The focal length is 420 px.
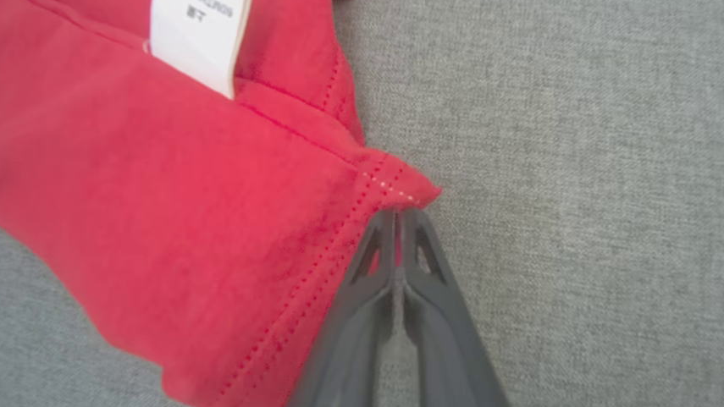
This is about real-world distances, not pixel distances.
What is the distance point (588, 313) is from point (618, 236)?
0.023 m

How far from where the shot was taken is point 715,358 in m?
0.097

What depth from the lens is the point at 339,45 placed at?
139 mm

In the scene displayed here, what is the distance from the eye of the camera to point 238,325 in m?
0.113

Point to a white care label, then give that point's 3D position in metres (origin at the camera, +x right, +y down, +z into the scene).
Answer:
(201, 10), at (-0.039, -0.047, 0.107)

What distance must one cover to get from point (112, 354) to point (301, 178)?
0.080 metres

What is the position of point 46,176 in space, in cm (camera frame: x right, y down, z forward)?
(-9.7, -0.8, 13.7)

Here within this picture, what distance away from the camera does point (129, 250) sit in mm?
126

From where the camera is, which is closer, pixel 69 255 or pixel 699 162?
pixel 699 162

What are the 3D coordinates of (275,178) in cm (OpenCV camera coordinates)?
(-2.4, -0.7, 11.9)

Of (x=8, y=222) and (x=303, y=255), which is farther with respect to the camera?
(x=8, y=222)

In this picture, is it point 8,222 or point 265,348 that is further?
point 8,222

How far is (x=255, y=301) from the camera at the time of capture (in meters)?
0.114

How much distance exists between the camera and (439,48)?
0.132 meters

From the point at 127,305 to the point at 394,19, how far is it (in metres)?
0.119

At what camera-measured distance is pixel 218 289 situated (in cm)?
11.7

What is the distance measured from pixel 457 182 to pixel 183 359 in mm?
89

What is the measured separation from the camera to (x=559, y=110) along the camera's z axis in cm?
12.0

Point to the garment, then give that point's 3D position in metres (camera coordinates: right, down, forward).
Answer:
(124, 213), at (-0.069, 0.003, 0.129)
